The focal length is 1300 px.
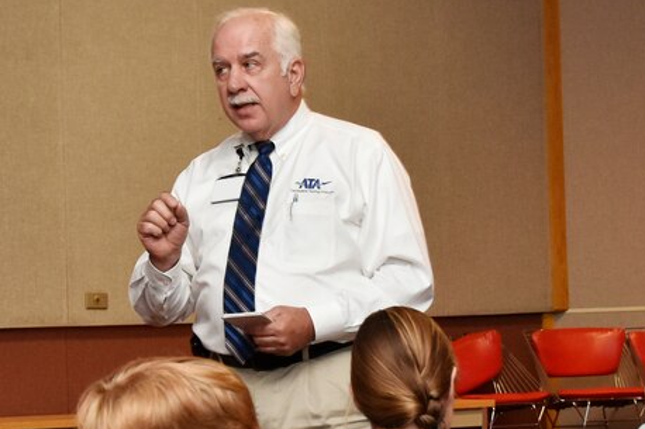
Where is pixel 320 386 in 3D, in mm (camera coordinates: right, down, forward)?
(-5, 402, 3023)

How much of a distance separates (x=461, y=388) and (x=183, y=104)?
2147mm

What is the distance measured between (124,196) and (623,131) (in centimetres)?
326

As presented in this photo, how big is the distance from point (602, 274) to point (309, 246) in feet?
17.2

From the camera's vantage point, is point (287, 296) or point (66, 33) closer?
point (287, 296)

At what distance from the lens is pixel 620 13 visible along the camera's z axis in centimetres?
819

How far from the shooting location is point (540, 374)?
792cm

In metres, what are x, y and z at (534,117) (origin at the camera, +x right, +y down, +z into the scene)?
(1.31, -0.60, 8.14)

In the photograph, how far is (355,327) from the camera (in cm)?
306

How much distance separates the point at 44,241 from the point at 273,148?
344 cm

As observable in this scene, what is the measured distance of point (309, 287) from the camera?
3.10m

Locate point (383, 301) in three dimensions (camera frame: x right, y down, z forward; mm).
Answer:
(146, 209, 3101)

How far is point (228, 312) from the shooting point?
309 cm

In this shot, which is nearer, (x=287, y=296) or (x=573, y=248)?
(x=287, y=296)

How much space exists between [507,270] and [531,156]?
29.2 inches

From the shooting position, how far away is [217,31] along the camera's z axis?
3318 millimetres

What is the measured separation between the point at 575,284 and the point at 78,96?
3.35m

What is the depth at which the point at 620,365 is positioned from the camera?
25.6 ft

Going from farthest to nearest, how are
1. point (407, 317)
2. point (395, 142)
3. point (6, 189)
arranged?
point (395, 142) → point (6, 189) → point (407, 317)

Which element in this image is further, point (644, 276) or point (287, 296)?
point (644, 276)

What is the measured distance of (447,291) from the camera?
7.68m

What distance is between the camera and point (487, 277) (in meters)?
7.85

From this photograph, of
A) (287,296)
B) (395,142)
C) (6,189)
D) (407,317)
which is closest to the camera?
(407,317)
